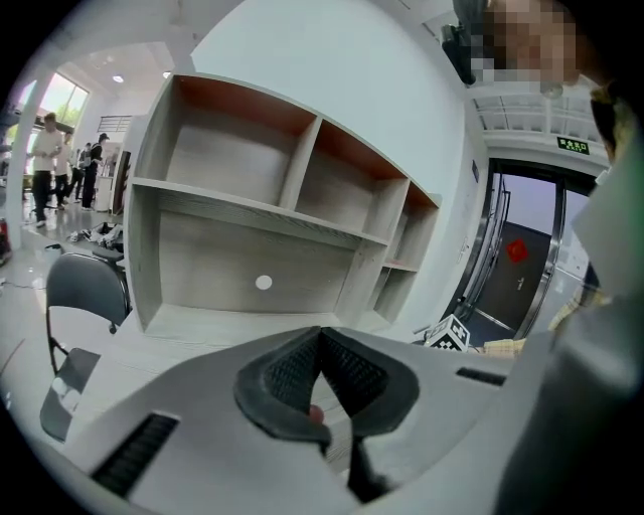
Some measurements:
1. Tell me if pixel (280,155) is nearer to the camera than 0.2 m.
no
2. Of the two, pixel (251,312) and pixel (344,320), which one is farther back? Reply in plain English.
Of pixel (251,312) and pixel (344,320), the one farther from the camera is pixel (344,320).
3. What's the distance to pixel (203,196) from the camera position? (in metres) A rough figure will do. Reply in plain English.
Along the camera's viewing axis, pixel (203,196) is 0.29 m out.
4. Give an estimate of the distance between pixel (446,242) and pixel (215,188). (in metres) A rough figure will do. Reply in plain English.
The distance separating pixel (446,242) and pixel (215,188) is roughly 1.36 m.
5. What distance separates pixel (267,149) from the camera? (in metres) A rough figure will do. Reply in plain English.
In this image, the depth of pixel (267,149) is roughly 0.33 m.
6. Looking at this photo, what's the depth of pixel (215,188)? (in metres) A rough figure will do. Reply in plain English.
From where the picture was taken, pixel (215,188) is about 0.31 m away.
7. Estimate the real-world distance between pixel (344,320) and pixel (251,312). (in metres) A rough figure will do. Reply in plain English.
In the real scene, pixel (344,320) and pixel (251,312) are separated by 0.33 m, point to point.
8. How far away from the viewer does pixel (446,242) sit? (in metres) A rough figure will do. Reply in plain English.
Pixel (446,242) appears at a camera distance of 0.95 m.
